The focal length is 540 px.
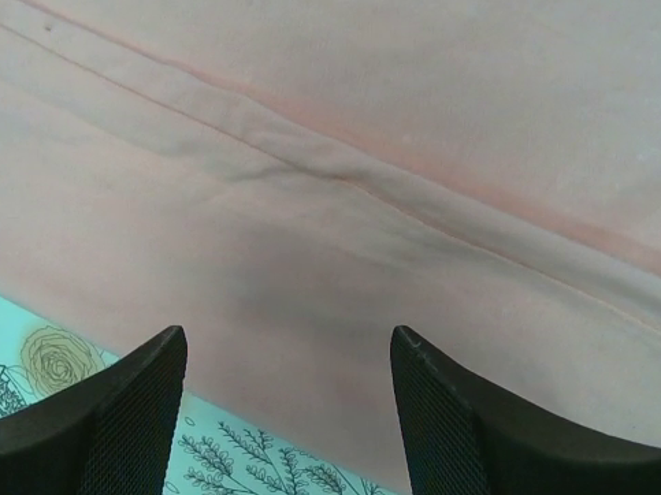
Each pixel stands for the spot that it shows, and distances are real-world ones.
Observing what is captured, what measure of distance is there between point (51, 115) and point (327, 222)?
0.105 meters

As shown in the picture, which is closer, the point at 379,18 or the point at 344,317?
the point at 379,18

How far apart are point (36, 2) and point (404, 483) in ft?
0.701

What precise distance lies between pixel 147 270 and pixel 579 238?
5.72 inches

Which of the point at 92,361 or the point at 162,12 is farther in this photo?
the point at 92,361

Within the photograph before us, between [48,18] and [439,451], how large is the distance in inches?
7.01

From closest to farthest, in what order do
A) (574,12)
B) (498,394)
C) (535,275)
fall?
(498,394) < (574,12) < (535,275)

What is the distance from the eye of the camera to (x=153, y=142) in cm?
18.0

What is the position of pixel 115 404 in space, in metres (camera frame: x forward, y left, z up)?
(0.088, 0.037, -0.027)

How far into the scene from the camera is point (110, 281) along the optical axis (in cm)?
19.9

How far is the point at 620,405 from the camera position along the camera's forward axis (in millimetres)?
178

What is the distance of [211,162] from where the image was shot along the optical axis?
0.179 metres

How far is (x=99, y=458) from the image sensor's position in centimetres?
8.0

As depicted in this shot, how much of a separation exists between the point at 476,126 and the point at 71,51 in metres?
0.134

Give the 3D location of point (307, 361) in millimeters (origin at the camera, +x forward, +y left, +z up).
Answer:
(193, 9, -41)

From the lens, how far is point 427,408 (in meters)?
0.109

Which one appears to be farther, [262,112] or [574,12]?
[262,112]

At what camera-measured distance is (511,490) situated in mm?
68

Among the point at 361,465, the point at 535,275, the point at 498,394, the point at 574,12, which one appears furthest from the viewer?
the point at 361,465

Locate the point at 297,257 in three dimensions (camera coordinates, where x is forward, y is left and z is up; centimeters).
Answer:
(18.3, 1.1, -0.4)

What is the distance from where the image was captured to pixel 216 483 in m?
0.217

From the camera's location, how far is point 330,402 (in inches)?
7.73
